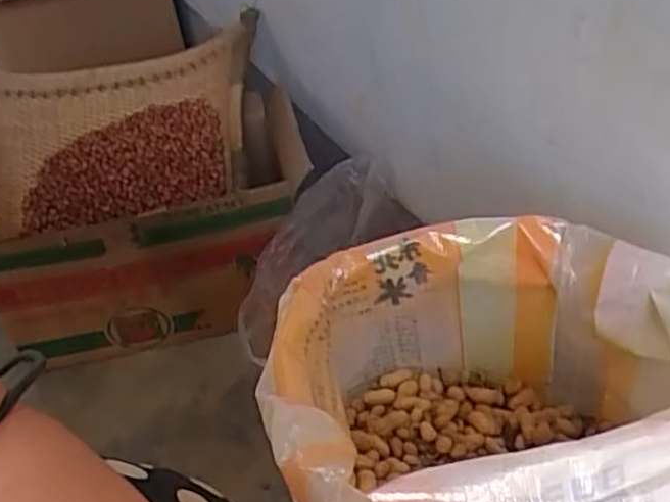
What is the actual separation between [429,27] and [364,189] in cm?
24.9

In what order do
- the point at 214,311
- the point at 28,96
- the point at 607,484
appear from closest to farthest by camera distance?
the point at 607,484
the point at 214,311
the point at 28,96

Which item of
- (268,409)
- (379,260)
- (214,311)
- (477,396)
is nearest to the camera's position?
(268,409)

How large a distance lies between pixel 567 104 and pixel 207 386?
23.98 inches

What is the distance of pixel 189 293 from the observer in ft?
3.38

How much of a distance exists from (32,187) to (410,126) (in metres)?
0.59

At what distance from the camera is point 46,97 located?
4.007 feet

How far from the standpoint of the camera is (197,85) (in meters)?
1.22

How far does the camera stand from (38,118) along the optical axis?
120.1 cm

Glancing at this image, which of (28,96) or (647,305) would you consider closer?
(647,305)

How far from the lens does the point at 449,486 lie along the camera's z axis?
0.36m

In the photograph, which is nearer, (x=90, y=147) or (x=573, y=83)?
(x=573, y=83)

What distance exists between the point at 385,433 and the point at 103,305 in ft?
1.86

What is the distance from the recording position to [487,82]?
83.1cm

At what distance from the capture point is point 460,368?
0.67 meters

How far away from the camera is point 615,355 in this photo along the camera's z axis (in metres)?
0.56

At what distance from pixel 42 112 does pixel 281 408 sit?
94.3 cm

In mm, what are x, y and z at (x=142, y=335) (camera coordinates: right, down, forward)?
(-289, 126, 1069)

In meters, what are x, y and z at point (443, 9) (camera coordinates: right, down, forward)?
(0.108, -0.241, 0.712)

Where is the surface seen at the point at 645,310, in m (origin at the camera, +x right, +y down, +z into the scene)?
(0.221, 0.043, 0.511)

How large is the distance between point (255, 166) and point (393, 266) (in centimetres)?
62.6

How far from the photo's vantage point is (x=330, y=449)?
0.42 m
